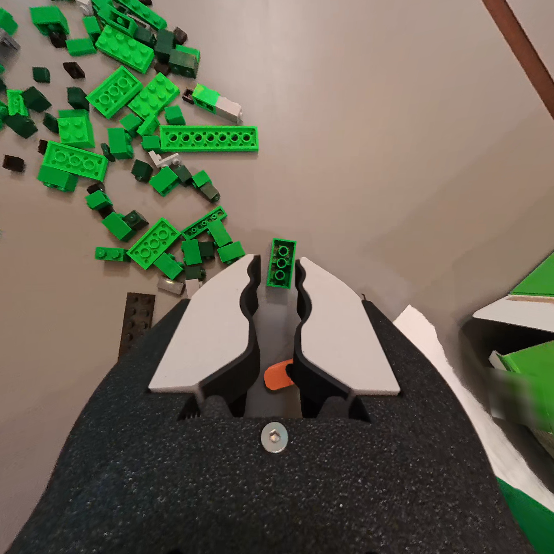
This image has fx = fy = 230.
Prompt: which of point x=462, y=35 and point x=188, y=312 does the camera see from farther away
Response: Point x=462, y=35 is more distant.

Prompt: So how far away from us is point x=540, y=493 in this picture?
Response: That's 17.3 cm.

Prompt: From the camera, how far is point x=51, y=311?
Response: Approximately 14.6 cm.

